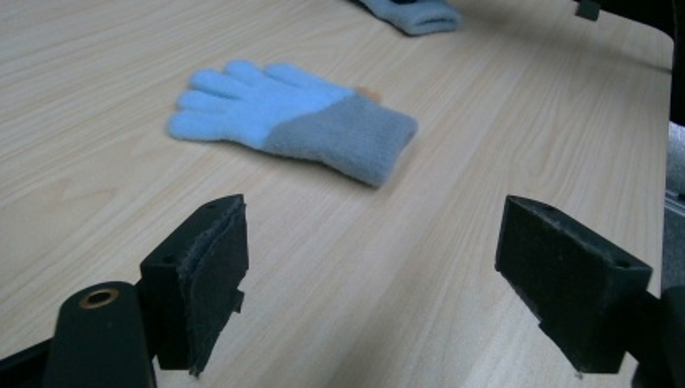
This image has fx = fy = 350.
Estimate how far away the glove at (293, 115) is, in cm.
20.8
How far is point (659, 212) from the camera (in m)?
0.194
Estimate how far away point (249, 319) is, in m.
0.137
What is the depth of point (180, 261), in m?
0.063
